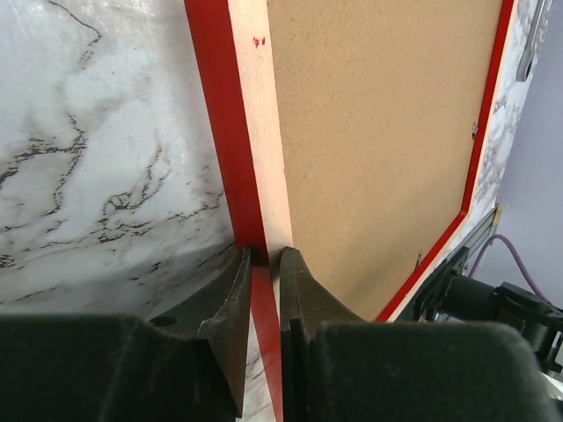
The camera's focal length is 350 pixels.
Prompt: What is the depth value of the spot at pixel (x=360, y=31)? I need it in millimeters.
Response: It's about 159 mm away.

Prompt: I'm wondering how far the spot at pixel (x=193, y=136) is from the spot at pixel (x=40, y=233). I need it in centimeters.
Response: Straight line: 5.5 cm.

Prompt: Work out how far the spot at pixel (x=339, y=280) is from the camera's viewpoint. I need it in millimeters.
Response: Its depth is about 226 mm.

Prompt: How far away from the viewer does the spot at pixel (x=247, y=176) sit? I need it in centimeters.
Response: It's about 12.6 cm away.

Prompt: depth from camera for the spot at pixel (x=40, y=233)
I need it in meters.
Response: About 0.094 m from the camera.

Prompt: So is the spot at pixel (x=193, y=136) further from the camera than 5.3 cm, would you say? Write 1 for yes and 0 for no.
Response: 1

